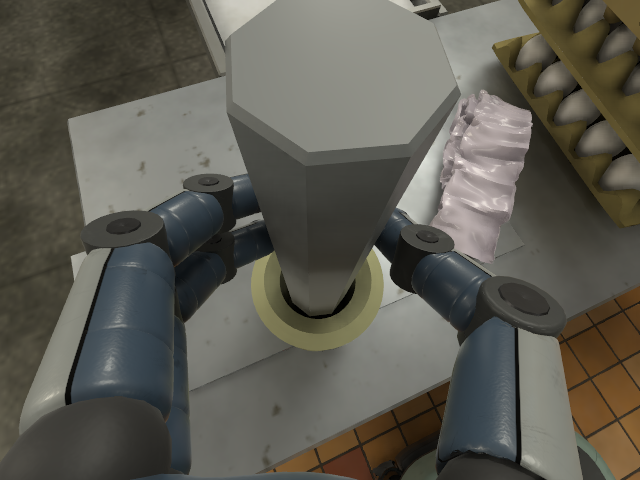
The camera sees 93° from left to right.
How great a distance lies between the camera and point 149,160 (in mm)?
377

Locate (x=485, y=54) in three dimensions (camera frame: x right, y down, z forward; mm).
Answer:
(251, -281, 458)

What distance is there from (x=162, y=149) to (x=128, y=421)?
410mm

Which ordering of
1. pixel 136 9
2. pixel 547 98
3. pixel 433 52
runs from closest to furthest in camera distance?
pixel 433 52, pixel 547 98, pixel 136 9

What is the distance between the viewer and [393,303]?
1.059 ft

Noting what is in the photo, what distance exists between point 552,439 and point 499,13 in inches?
25.56

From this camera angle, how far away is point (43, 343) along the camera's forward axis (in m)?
0.947

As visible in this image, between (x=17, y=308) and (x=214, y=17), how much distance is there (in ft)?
3.647

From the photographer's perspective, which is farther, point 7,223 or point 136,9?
point 136,9

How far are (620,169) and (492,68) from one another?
226mm

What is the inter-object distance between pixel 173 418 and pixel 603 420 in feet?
4.364

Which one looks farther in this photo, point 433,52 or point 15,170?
point 15,170

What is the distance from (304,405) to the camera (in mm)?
287

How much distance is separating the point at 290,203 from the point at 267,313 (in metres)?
0.151

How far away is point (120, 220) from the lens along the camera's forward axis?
75 mm

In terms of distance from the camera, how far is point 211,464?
26.9 centimetres

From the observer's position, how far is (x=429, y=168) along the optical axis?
1.247 ft

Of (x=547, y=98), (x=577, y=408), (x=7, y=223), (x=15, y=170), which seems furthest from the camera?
(x=15, y=170)

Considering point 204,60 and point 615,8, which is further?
point 204,60

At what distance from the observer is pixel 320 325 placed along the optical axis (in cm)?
20.1

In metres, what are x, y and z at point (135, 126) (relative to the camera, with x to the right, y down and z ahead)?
(-0.241, -0.148, 0.394)

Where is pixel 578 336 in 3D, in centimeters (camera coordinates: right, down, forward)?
(85.3, 31.9, 99.7)

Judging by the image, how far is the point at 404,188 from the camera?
0.251ft
